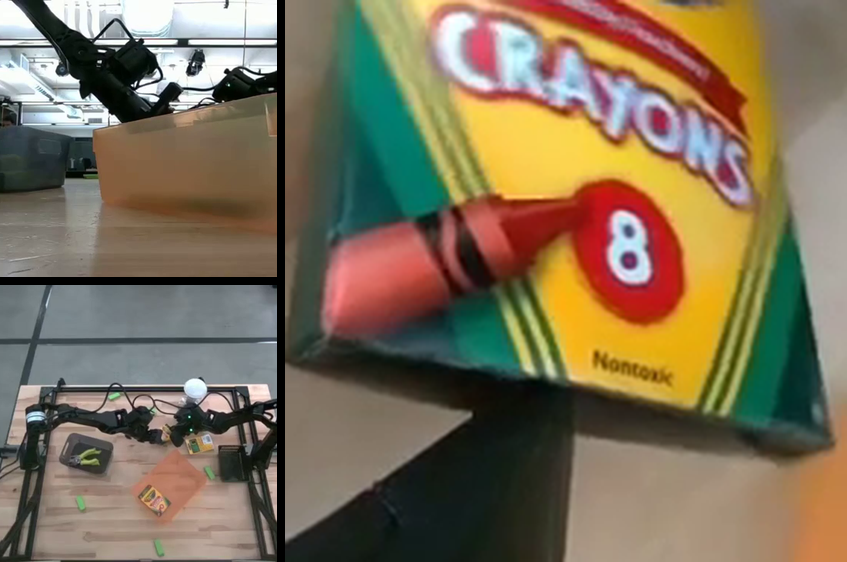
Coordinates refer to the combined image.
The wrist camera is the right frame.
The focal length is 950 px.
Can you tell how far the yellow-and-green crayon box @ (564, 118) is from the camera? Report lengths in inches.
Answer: The depth is 4.5 in.
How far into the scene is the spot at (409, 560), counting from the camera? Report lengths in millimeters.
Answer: It's 66 mm away.
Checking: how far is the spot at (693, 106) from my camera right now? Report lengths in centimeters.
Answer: Approximately 12.9 cm.
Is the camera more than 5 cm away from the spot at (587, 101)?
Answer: yep
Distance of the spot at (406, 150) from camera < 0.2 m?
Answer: yep
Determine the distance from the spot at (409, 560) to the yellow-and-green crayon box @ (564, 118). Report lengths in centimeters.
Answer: My estimate is 6.2 cm.
